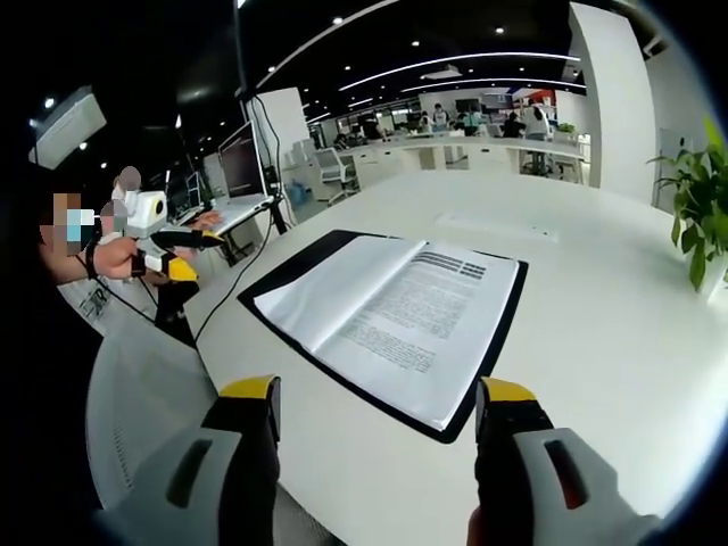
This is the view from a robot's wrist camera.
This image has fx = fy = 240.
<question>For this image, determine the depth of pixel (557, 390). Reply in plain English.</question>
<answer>The distance from the camera to pixel (557, 390) is 175 mm.</answer>
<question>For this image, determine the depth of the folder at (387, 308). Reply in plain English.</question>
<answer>The distance from the camera to the folder at (387, 308) is 329 mm.</answer>
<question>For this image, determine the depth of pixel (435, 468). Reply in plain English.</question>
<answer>The distance from the camera to pixel (435, 468) is 156 mm.</answer>
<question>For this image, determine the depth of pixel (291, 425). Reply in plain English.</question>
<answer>The distance from the camera to pixel (291, 425) is 215 mm.</answer>
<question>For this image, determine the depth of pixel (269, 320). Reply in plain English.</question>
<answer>The distance from the camera to pixel (269, 320) is 373 mm.</answer>
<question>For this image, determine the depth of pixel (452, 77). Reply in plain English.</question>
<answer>The distance from the camera to pixel (452, 77) is 4112 mm.</answer>
